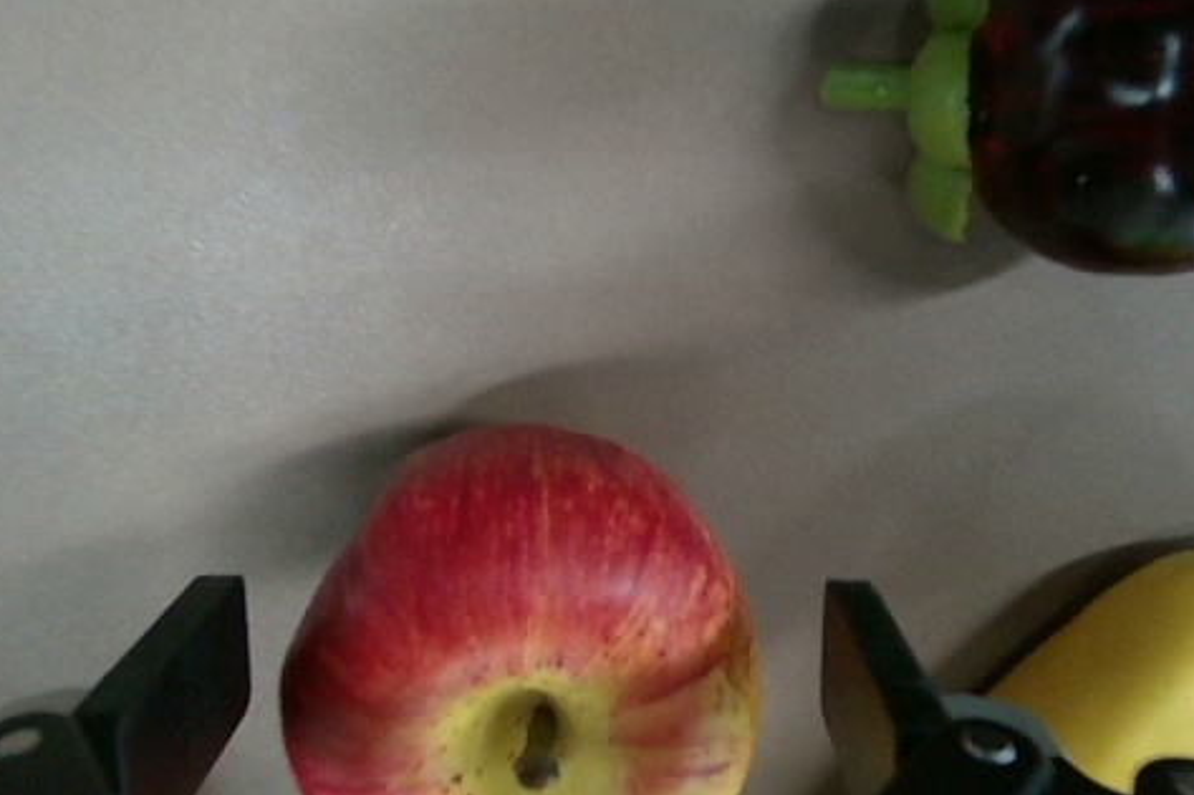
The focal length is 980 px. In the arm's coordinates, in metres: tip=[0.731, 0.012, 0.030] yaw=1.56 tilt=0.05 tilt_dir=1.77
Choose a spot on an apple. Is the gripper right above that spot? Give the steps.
Apple: pixel (518, 680)
Going straight down, the gripper lands at: (534, 632)
Gap right in the picture ≈ -0.002 m
Gap up in the picture ≈ 0.007 m (measured in the arm's xy plane; from this camera angle, the point appears below the landing spot)
Picture right, in the arm's axes = (cos(yaw), sin(yaw)) = (cos(1.56), sin(1.56)) = (0.011, 1.000)
Picture up, in the arm's axes = (-sin(yaw), cos(yaw)) = (-1.000, 0.011)
Move = gap right · picture right + gap up · picture up = -0.002 · (0.011, 1.000) + 0.007 · (-1.000, 0.011) = (-0.007, -0.002) m
Goal = tip + move = (0.731, 0.012) + (-0.007, -0.002) = (0.724, 0.010) m
Distance to move = √((-0.007)² + (-0.002)²) = 0.007 m
Lined up (within 0.02 m)? 0.007 < 0.02, so yes
